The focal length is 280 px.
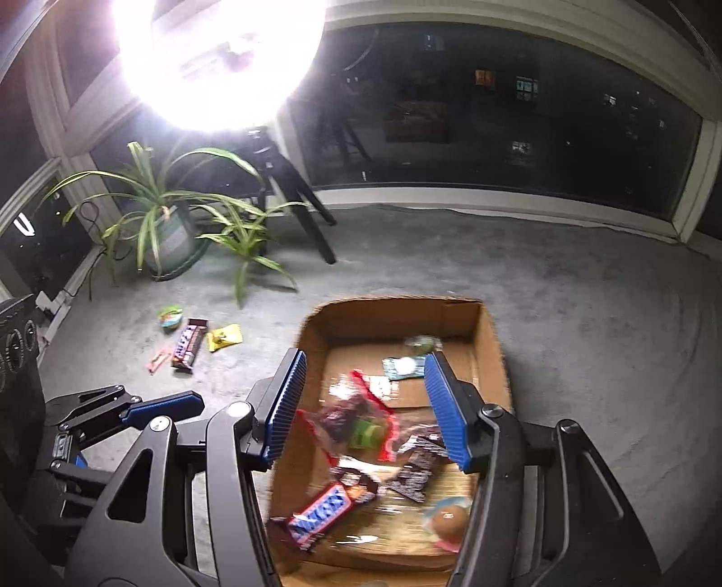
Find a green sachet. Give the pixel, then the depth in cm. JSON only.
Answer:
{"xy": [404, 367], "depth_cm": 26.4}

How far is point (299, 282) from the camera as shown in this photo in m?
0.377

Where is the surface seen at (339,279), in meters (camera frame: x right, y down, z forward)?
(-0.030, -0.008, 0.370)

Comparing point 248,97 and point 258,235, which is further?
point 258,235

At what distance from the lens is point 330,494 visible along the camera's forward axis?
0.490 feet

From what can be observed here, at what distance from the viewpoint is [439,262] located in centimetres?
36.5

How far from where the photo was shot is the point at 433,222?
42.4cm

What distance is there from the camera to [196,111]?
0.232 m

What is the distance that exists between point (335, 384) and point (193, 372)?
0.194m

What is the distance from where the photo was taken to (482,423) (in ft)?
0.236

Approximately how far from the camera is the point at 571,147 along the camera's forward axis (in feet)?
1.064

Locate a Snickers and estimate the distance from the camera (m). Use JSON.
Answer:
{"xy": [323, 515], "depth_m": 0.137}

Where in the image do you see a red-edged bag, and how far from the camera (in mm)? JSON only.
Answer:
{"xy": [361, 420], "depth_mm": 212}

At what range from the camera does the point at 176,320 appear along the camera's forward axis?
0.345 meters

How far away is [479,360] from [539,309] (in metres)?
0.120

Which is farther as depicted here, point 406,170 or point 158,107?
point 406,170

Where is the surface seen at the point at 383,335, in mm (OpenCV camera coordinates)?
(23, 52, 289)

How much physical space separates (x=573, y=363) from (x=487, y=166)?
13.09 inches

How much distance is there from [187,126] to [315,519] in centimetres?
40.5

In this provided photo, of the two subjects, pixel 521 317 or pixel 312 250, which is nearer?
pixel 521 317
